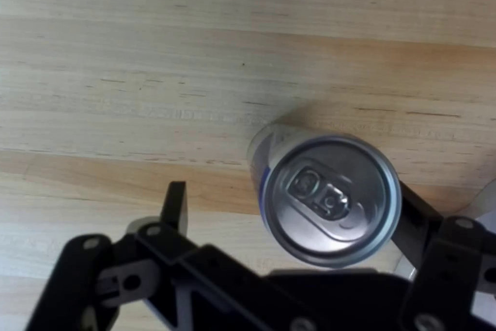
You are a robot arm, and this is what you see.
### Is the silver lid more than 13 centimetres wide, edge to edge?
(1) No (2) Yes
1

